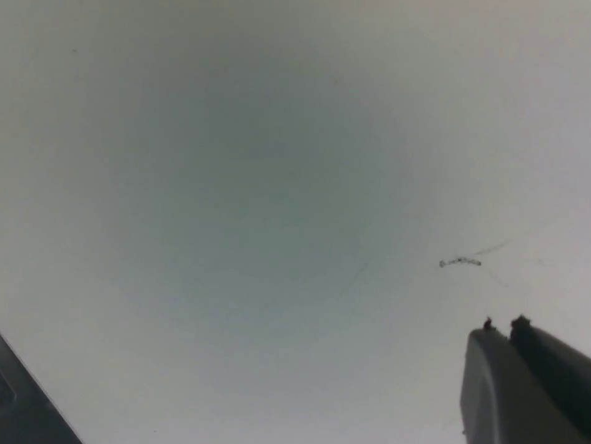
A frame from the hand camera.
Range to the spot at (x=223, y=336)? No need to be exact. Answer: Roughly 27 centimetres from the viewpoint.
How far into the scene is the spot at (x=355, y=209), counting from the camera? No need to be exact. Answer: Roughly 26 centimetres.
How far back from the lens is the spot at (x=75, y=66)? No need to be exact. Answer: About 34 centimetres from the camera.
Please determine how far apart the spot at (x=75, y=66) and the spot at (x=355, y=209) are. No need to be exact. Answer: 20 centimetres or so.
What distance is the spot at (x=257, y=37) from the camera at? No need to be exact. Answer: 30 centimetres.
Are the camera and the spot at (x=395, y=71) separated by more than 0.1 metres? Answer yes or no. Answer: yes
